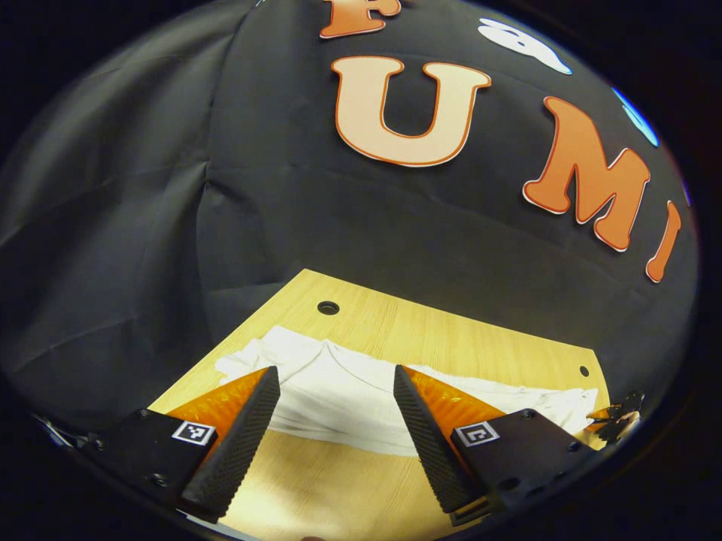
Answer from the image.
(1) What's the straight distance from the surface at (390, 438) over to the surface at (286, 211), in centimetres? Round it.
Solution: roughly 49 cm
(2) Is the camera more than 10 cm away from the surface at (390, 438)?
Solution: Yes.
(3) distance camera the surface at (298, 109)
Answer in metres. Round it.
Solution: Estimated at 0.34 m.
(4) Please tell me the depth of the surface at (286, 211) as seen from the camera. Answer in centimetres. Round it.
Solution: Roughly 47 cm from the viewpoint.
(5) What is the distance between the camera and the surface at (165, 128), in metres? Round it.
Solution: I'd estimate 0.30 m.
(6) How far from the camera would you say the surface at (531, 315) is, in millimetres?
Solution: 449 mm from the camera.
